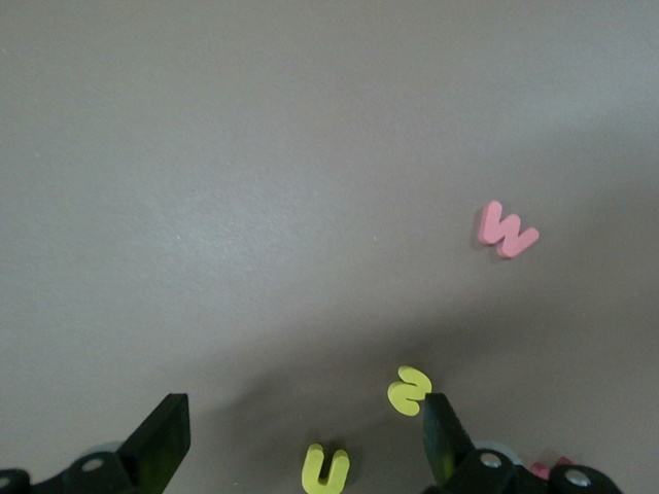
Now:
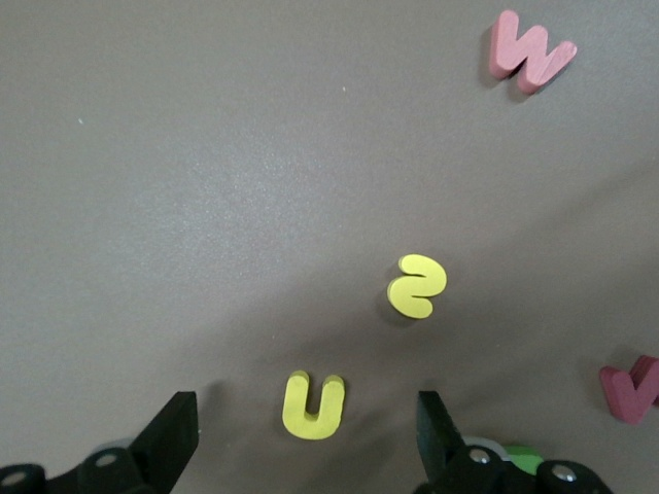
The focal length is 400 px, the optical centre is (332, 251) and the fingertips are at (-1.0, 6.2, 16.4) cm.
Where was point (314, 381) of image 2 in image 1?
[326, 453]
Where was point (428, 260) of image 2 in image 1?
[420, 373]
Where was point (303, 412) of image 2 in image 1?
[317, 477]
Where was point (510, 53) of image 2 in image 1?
[493, 231]
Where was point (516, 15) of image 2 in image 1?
[500, 205]
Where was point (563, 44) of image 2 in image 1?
[530, 230]
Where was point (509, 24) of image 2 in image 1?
[495, 210]
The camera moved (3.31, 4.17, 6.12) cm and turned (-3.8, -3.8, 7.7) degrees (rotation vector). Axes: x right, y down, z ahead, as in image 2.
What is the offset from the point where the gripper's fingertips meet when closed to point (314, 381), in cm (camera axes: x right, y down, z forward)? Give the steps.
Match in image 1: (326, 453)
Lens distortion: small
Corrected for the turn = (326, 453) rotated by (3.8, 3.8, -7.7) degrees = (377, 419)
Parallax in x = 377 - 314 = 63 px
Pixels from centre = 377 - 332 = 45 px
Depth = (focal length * move right - pixels from centre * move ahead) / parallax = (400 * 3.31 - 45 * 6.12) / 63 = (1324 - 275.4) / 63 = 1048.6 / 63 = 16.6 cm
Right of the camera = (x - centre x) * depth / focal length = (314 - 332) * 16.6 / 400 = -0.7 cm
Down from the camera = (y - centre y) * depth / focal length = (381 - 251) * 16.6 / 400 = 5.4 cm
Offset = (right, down, depth) - fingertips = (-0.7, 5.4, 16.6) - (-1.0, 6.2, 16.4) = (0.3, -0.8, 0.2) cm
Between the fingers? yes
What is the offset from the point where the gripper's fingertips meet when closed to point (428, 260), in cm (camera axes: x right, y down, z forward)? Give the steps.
Match in image 1: (420, 373)
Lens distortion: small
Corrected for the turn = (420, 373) rotated by (3.8, 3.8, -7.7) degrees = (460, 332)
Parallax in y = 332 - 260 = 72 px
Pixels from centre = 332 - 251 = 81 px
Depth = (focal length * move down - pixels from centre * move ahead) / parallax = (400 * 4.17 - 81 * 6.12) / 72 = (1668 - 495.72) / 72 = 1172.28 / 72 = 16.3 cm
Right of the camera = (x - centre x) * depth / focal length = (428 - 332) * 16.3 / 400 = 3.9 cm
Down from the camera = (y - centre y) * depth / focal length = (260 - 251) * 16.3 / 400 = 0.4 cm
Offset = (right, down, depth) - fingertips = (3.9, 0.4, 16.3) - (-1.0, 6.2, 16.4) = (4.9, -5.8, -0.1) cm
Between the fingers? no
